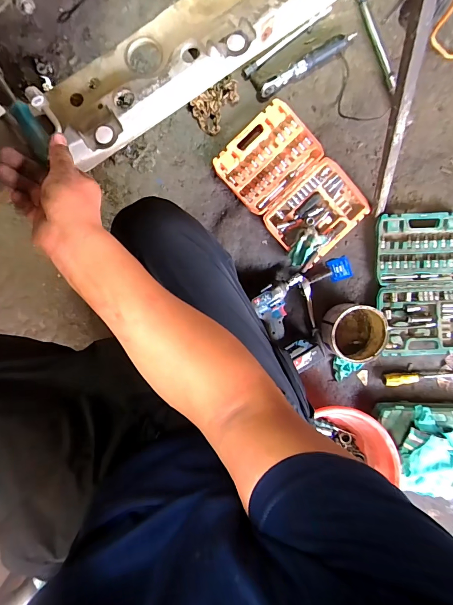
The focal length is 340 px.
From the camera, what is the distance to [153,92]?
1.409 feet

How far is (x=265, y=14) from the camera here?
0.431m

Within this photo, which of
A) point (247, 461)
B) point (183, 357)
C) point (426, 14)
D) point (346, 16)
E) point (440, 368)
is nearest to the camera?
point (247, 461)

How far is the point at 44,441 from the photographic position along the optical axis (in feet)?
1.468

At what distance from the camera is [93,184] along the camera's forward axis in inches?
15.28

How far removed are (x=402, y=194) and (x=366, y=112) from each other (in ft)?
0.809

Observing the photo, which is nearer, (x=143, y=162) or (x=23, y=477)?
(x=23, y=477)

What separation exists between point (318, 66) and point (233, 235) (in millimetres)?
491

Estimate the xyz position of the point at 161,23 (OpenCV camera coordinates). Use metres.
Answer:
(-0.084, -0.356, 0.444)

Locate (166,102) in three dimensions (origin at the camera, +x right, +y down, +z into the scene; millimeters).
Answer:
(-80, -261, 450)

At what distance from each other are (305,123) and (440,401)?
85.8cm

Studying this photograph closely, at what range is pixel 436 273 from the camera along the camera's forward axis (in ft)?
3.224

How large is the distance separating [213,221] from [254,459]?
765 millimetres

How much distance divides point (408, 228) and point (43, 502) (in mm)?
1038

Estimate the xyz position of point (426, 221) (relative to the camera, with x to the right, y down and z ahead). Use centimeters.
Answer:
(55.1, -22.2, 97.6)

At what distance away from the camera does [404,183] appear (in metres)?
1.008

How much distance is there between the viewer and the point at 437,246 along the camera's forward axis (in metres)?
0.984

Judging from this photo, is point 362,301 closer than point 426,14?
No

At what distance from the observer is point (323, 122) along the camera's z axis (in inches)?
37.52

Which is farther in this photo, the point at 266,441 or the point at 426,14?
the point at 426,14

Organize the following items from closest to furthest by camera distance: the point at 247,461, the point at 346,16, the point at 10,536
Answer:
the point at 247,461
the point at 10,536
the point at 346,16

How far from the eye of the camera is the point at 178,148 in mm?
949

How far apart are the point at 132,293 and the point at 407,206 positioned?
0.942 m
